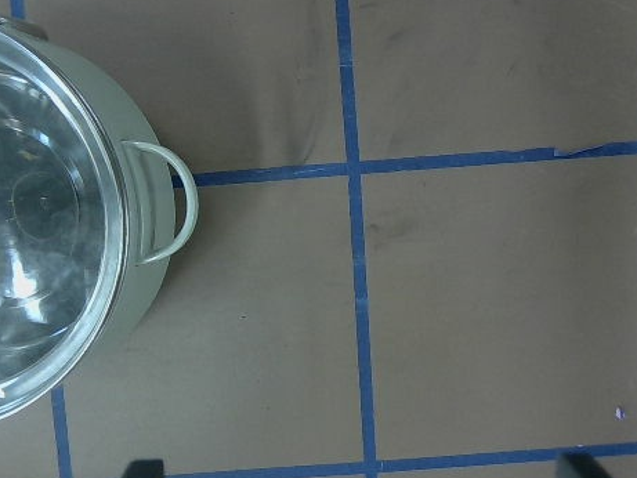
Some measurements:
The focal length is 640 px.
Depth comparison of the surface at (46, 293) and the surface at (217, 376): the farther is the surface at (217, 376).
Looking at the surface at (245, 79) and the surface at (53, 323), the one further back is the surface at (245, 79).
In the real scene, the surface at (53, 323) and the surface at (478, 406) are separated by 32.3 centimetres, point to point.
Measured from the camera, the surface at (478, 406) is 50.7 centimetres away.
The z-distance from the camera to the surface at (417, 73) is 47.6 centimetres.
